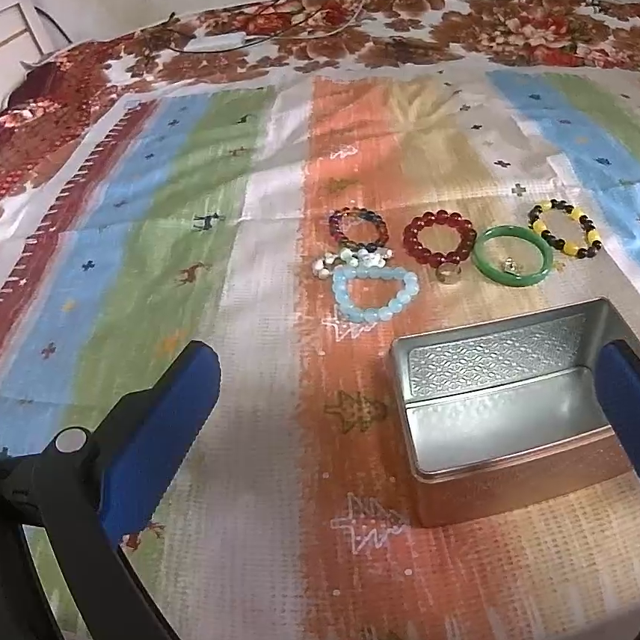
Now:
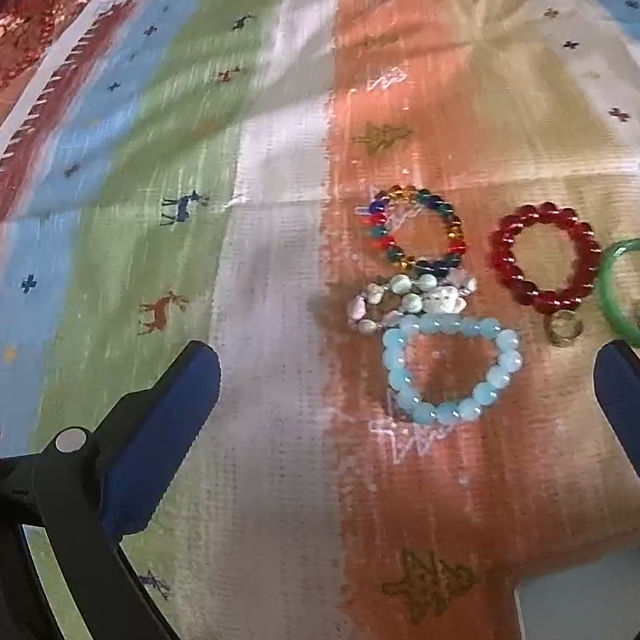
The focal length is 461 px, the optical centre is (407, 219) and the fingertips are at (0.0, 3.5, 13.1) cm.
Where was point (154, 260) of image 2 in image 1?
[187, 249]
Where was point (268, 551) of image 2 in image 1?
[250, 389]
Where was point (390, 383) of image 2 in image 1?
[336, 300]
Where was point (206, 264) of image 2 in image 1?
[223, 249]
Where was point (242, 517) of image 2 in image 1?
[234, 372]
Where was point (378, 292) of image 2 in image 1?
[331, 258]
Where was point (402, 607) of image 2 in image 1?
[336, 422]
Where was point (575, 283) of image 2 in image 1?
[457, 251]
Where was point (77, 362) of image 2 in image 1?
[125, 307]
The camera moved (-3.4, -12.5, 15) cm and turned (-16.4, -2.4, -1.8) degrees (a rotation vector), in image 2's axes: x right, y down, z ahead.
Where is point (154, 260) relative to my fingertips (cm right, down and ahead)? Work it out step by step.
Same point in image 1: (187, 249)
Lens distortion: large, but it mostly cancels out here
With the camera's turn undone = (187, 249) rotated by (16.4, 2.4, 1.8) degrees = (207, 109)
Disparity in y = 109 - 260 = -151 px
Pixels from centre = 109 - 219 = -110 px
Depth = (focal length × move down - pixels from centre × move ahead) / disparity = (461 × (-12.5) - (-110) × 15) / (-151) = (-5762.5 - (-1650)) / (-151) = -4112.5 / (-151) = 27.2 cm
Right of the camera ≈ -16.8 cm
Down from the camera ≈ 2.7 cm
Offset = (right, down, depth) - fingertips = (-16.8, 2.7, 27.2) - (0.0, 3.5, 13.1) = (-16.8, -0.8, 14.1) cm
Between the fingers? no
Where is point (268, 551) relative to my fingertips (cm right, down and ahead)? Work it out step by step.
Same point in image 1: (250, 389)
Lens distortion: too large to triangulate
Estimated depth ≈ 16.4 cm
Right of the camera ≈ -6.4 cm
Down from the camera ≈ 15.3 cm
Offset = (right, down, depth) - fingertips = (-6.4, 15.3, 16.4) - (0.0, 3.5, 13.1) = (-6.4, 11.8, 3.3) cm
Between the fingers? no
